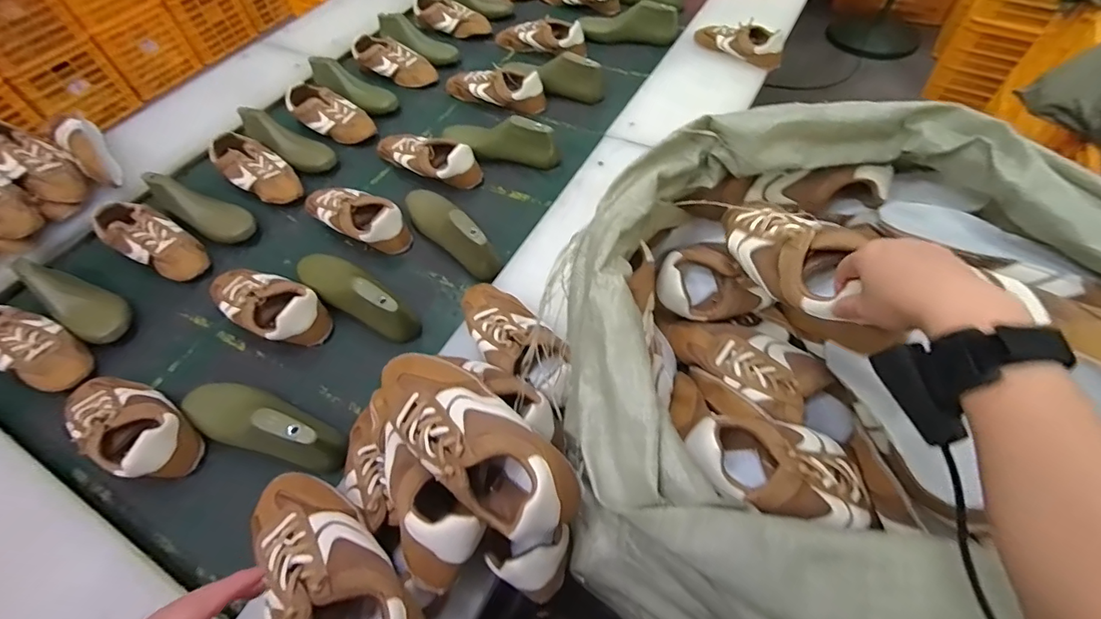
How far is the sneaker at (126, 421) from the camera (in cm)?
66.7
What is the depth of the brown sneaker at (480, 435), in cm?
52.4
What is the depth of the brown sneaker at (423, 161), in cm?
105.4
